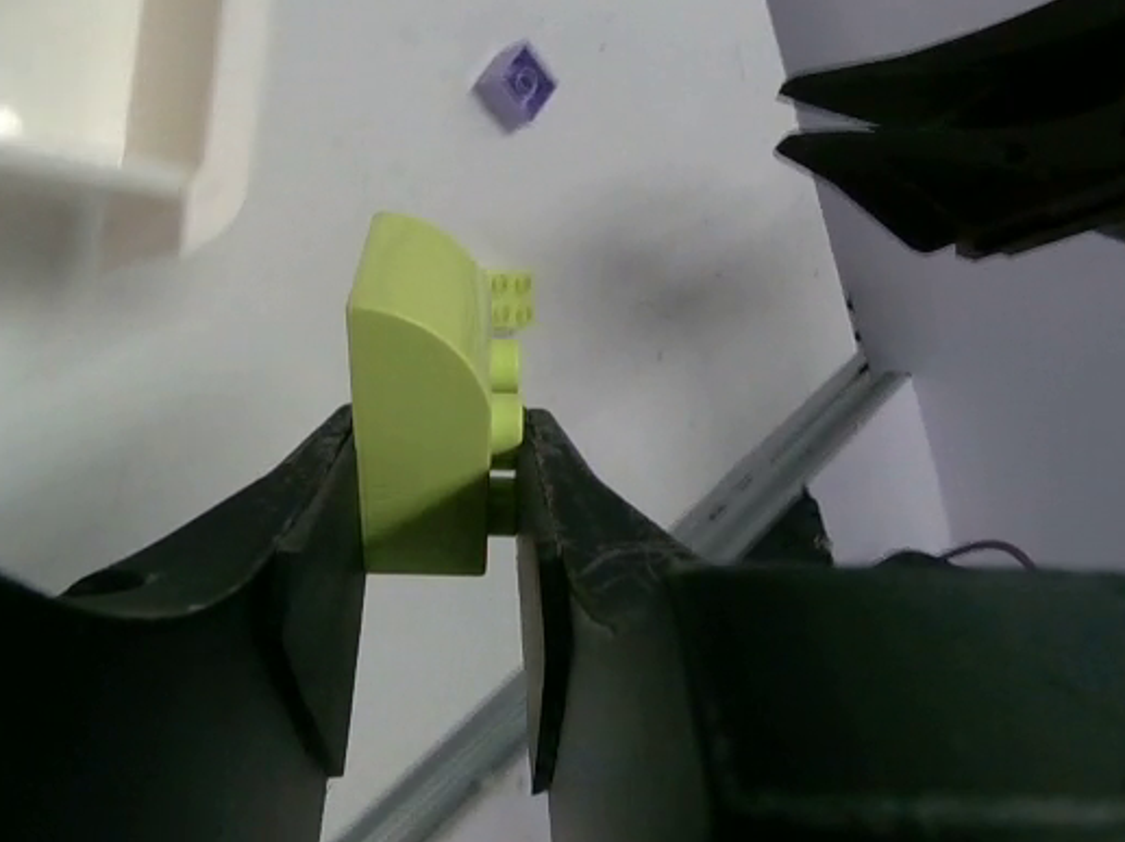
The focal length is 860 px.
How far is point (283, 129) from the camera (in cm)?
39.4
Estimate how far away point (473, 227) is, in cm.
46.2
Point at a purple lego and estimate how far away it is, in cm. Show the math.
Location: (514, 88)
Endpoints: (488, 110), (543, 63)
Apparent span = sqrt((543 - 488)^2 + (110 - 63)^2) = 72 px
True span: about 3.9 cm
Distance = focal length * true span / apparent span = 860 * 3.9 / 72 = 46.6 cm
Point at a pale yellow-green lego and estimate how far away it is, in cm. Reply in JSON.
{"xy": [436, 377], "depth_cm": 12.0}
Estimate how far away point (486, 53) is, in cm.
47.1
